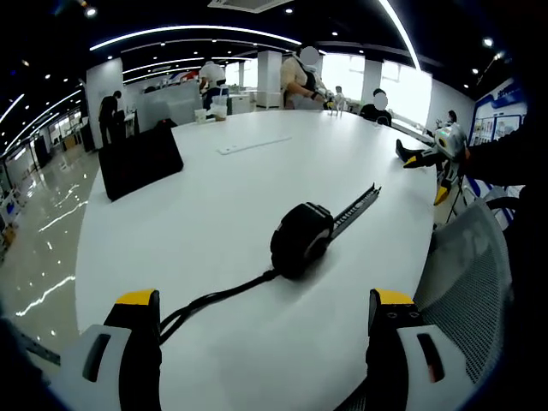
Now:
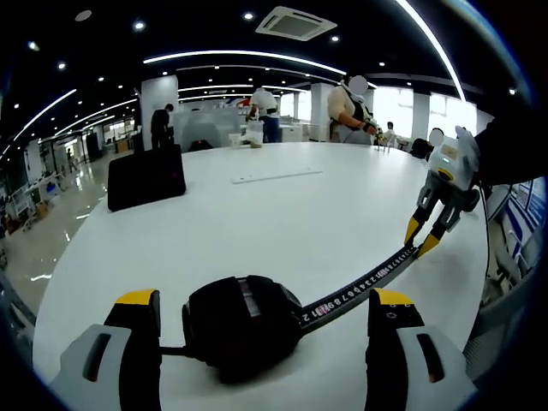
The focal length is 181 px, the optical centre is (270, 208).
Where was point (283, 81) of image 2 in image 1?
[229, 51]
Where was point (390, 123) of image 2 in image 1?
[338, 87]
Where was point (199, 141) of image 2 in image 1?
[163, 120]
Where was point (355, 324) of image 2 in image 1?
[354, 235]
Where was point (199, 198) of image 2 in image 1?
[195, 172]
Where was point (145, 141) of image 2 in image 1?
[93, 132]
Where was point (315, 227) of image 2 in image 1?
[304, 180]
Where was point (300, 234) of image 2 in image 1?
[296, 186]
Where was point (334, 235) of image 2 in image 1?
[319, 184]
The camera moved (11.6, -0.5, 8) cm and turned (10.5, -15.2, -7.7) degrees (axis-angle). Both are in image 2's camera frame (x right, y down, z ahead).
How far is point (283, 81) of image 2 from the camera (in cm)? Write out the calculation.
Match in image 1: (229, 51)
Lens distortion: too large to triangulate
Depth by eye: about 523.5 cm
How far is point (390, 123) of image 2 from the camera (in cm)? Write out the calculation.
Match in image 1: (338, 87)
Lens distortion: too large to triangulate
Depth by eye: about 363.9 cm
